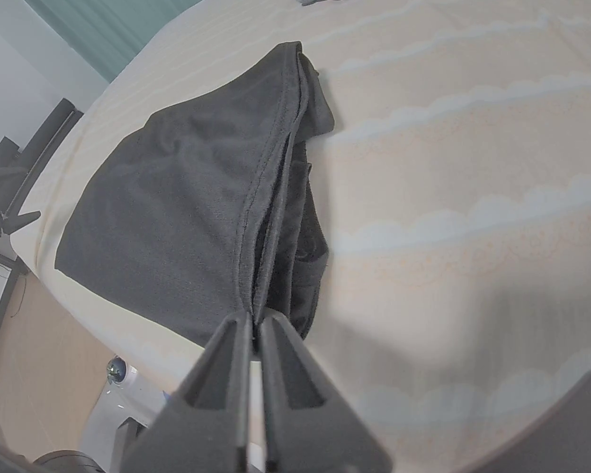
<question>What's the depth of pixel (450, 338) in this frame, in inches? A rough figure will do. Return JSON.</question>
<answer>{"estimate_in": 4}</answer>
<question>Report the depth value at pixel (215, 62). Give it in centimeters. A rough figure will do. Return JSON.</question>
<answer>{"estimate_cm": 30}</answer>
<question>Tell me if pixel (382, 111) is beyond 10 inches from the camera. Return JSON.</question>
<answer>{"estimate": false}</answer>
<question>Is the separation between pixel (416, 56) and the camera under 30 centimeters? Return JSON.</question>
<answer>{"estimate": true}</answer>
